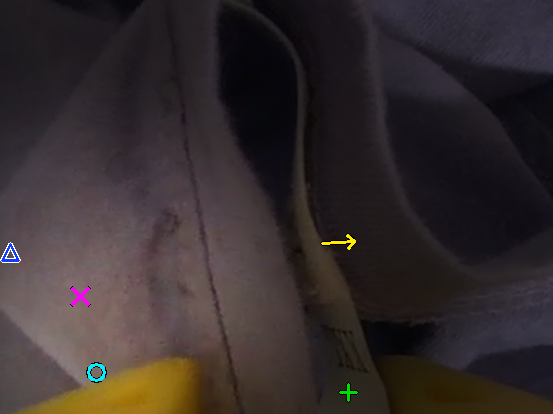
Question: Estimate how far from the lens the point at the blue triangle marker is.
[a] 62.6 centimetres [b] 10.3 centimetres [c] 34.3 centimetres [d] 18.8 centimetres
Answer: [b] 10.3 centimetres

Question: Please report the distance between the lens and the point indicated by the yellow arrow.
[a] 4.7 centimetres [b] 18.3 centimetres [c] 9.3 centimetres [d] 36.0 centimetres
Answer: [c] 9.3 centimetres

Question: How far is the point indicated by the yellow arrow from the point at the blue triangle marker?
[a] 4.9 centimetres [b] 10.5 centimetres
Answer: [a] 4.9 centimetres

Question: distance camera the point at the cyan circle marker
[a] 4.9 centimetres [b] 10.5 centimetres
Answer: [b] 10.5 centimetres

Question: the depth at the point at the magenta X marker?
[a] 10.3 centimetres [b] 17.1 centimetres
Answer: [a] 10.3 centimetres

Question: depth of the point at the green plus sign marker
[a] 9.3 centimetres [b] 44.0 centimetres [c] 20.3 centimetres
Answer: [a] 9.3 centimetres

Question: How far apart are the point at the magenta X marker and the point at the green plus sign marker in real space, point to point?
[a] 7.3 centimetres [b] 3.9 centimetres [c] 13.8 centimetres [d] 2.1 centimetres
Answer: [b] 3.9 centimetres

